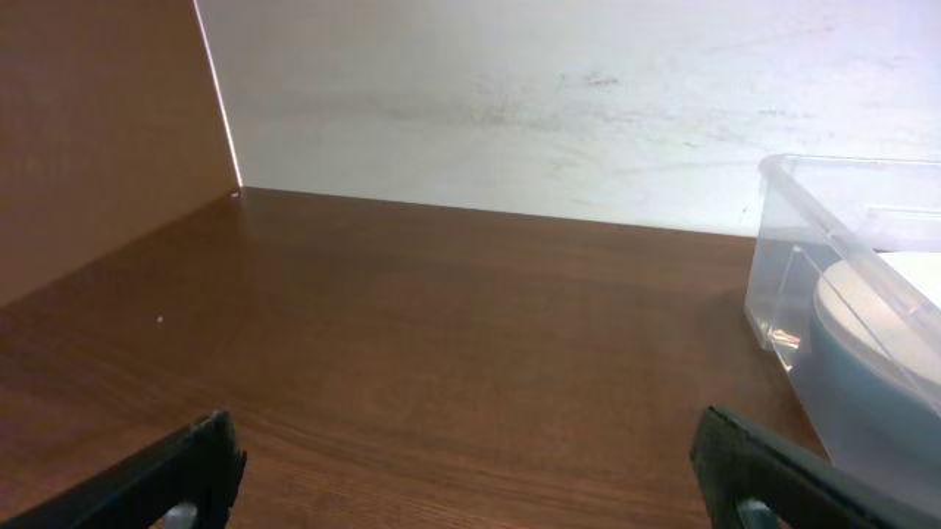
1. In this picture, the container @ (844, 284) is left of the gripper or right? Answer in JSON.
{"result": "right"}
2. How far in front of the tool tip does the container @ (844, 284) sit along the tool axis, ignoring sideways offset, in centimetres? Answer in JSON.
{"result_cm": 16.6}
